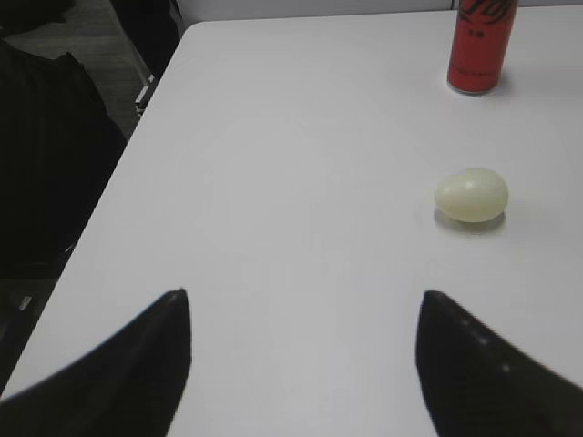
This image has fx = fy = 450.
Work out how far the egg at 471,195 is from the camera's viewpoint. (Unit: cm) 35.0
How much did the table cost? I can't tell what the table cost from the photo.
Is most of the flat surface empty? Yes, most of the surface has nothing on it.
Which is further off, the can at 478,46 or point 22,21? point 22,21
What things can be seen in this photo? There is a white tabletop with a red can and a pale egg-shaped object on it, two dark blurry gripper fingers at the bottom, and a dark area on the left.
